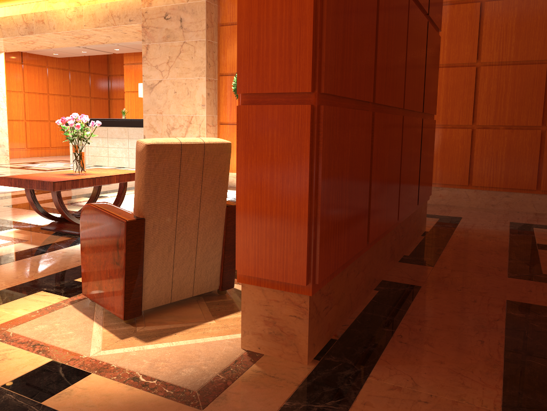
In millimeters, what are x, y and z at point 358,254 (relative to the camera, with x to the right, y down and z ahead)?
(466, 373, 2606)

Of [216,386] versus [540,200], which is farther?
[540,200]

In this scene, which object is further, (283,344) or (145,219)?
(145,219)

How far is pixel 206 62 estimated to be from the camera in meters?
7.62

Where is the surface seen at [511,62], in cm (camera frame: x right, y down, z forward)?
(300, -156, 597)

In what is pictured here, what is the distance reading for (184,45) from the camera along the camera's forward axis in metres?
7.76

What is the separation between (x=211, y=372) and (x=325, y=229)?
772 mm

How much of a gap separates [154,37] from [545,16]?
581cm

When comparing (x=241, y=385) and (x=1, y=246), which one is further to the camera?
(x=1, y=246)

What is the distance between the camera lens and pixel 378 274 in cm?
314

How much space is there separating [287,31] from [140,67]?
12575 mm

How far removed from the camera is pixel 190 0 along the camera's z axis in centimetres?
760

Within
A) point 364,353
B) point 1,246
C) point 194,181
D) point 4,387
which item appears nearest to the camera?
point 4,387

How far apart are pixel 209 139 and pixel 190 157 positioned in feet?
0.53

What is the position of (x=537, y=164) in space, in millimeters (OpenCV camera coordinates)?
(3313, -282, 5937)

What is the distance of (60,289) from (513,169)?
5.46m

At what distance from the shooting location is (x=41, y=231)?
451cm

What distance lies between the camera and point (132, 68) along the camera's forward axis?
13.7 m

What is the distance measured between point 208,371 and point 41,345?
834 mm

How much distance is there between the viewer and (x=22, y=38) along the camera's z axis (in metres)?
9.77

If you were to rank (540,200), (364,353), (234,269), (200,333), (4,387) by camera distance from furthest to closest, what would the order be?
1. (540,200)
2. (234,269)
3. (200,333)
4. (364,353)
5. (4,387)

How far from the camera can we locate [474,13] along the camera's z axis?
6081 millimetres

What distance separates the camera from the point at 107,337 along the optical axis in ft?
7.56
